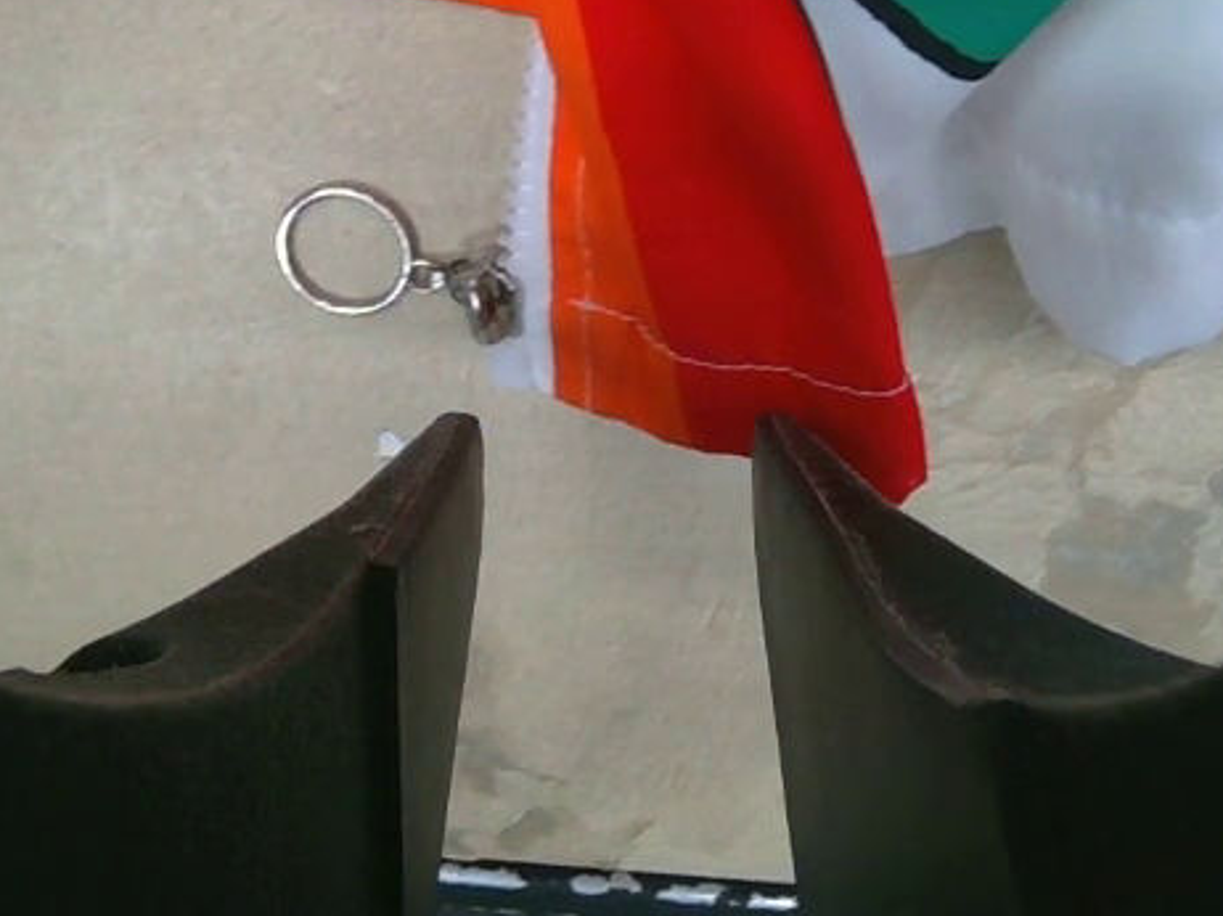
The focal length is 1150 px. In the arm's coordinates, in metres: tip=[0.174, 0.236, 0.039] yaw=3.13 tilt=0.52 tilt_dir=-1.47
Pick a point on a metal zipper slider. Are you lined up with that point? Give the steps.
Metal zipper slider: at (469, 274)
Spot straight below the gripper: (623, 392)
Offset right in the picture ~ -0.024 m
Offset up in the picture ~ 0.012 m
Picture right, in the arm's axes = (cos(yaw), sin(yaw)) = (cos(3.13), sin(3.13)) = (-1.000, 0.012)
Picture up, in the arm's axes = (-sin(yaw), cos(yaw)) = (-0.012, -1.000)
Move = offset right * picture right + offset up * picture up = -0.024 * (-1.000, 0.012) + 0.012 * (-0.012, -1.000) = (0.024, -0.012) m
New position = tip + move = (0.174, 0.236) + (0.024, -0.012) = (0.198, 0.224) m
Length of the move = sqrt(0.024**2 + (-0.012)**2) = 0.027 m
Lined up (within 0.02 m)? 0.027 >= 0.02, so no
